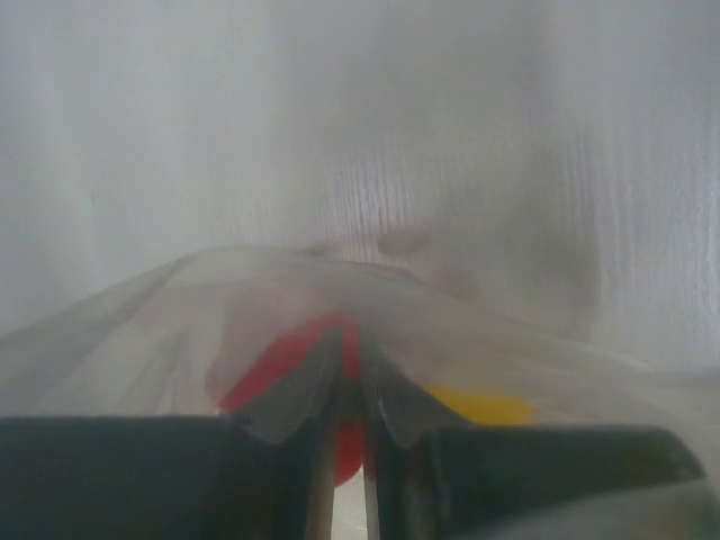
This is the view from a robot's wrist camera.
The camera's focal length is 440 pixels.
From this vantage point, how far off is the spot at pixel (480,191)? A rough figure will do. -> 19 centimetres.
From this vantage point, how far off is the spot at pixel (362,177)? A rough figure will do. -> 21 centimetres.
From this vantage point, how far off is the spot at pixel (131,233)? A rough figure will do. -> 31 centimetres.
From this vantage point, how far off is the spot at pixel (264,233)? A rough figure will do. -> 25 centimetres.
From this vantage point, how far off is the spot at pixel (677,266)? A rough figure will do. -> 16 centimetres.
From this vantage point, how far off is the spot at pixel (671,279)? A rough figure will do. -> 16 centimetres.
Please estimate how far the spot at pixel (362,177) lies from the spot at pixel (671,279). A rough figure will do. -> roughly 13 centimetres
